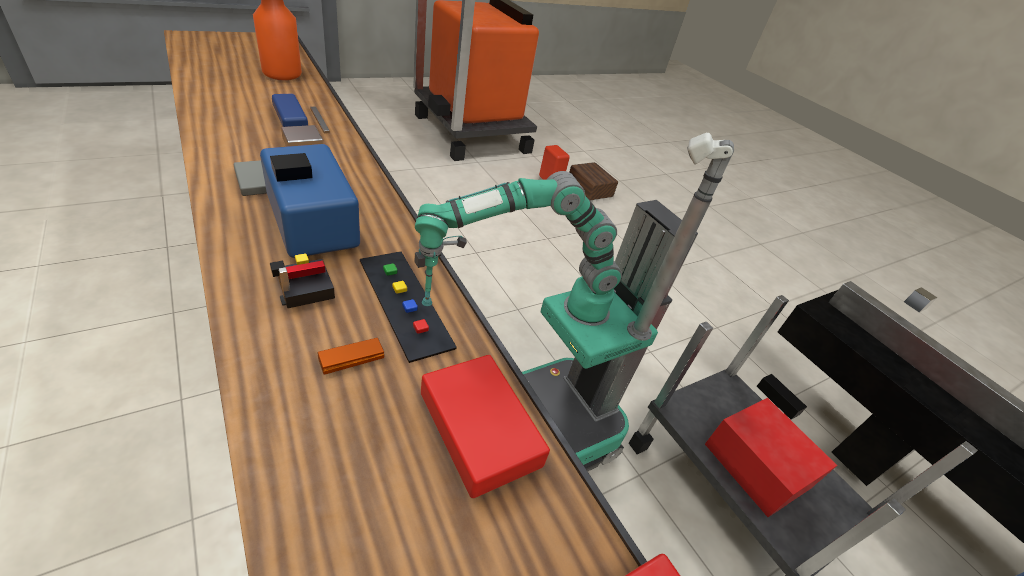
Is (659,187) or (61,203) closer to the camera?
(61,203)

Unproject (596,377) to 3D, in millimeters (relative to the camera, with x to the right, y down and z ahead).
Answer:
(370, 392, 2175)

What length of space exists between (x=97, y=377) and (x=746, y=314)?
12.243 ft

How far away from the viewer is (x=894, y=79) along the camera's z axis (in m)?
6.827

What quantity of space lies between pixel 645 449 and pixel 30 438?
268.2cm

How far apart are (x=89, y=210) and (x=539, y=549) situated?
3.553 m

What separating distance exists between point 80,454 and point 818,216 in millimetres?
5626

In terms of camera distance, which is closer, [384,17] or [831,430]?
[831,430]

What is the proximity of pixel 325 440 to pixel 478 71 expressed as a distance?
139.43 inches

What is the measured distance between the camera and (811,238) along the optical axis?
4.424 meters

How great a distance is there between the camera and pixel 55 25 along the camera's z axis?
3.967 metres

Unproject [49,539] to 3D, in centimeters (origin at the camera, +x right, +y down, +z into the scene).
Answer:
(-166.7, 90.6, 178.8)

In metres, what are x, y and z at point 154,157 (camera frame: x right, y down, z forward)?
(-2.664, -0.972, 3.698)

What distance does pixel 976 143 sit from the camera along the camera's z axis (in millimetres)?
6232

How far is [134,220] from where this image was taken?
3.140 m

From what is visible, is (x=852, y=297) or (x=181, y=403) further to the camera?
(x=852, y=297)

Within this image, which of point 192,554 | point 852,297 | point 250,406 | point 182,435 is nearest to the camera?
point 250,406

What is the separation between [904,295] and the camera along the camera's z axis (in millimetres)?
3965

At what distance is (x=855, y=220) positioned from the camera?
190.78 inches

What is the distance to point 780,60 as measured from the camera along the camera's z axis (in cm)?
809.9

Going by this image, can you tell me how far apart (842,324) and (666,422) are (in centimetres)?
104.6

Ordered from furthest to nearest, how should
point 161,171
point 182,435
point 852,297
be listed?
point 161,171 > point 852,297 > point 182,435

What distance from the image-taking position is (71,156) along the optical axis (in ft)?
11.609
